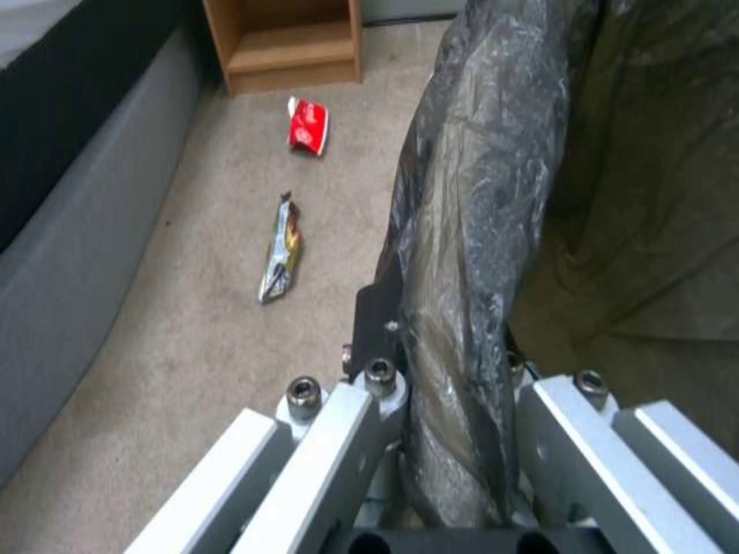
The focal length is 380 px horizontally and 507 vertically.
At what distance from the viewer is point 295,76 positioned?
107.4cm

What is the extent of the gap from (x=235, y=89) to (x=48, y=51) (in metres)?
0.576

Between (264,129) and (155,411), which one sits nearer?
(155,411)

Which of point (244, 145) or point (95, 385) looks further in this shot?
point (244, 145)

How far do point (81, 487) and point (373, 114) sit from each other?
31.98 inches

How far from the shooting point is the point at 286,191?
0.842 metres

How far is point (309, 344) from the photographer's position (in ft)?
2.041

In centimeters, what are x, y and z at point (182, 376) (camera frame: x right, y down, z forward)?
(-30.1, 10.9, 60.9)

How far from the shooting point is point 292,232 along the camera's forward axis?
2.412 ft

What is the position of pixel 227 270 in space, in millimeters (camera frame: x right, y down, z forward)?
(-273, -22, 727)

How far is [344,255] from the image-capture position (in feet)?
2.372

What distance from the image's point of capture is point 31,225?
536 millimetres

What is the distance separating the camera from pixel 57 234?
1.848 ft

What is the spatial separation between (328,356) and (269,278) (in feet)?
0.535

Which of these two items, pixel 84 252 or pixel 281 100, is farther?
pixel 281 100

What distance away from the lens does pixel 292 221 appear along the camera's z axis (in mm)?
752

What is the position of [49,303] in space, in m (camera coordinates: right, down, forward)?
(-0.473, 0.019, 0.558)

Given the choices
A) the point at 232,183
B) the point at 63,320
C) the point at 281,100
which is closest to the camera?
the point at 63,320

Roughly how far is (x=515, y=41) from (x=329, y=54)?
1035 millimetres

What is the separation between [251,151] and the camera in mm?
937

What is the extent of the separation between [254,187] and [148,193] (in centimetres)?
21.1

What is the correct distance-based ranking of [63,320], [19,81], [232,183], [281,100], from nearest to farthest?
1. [19,81]
2. [63,320]
3. [232,183]
4. [281,100]

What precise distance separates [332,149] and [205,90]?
47.3 cm
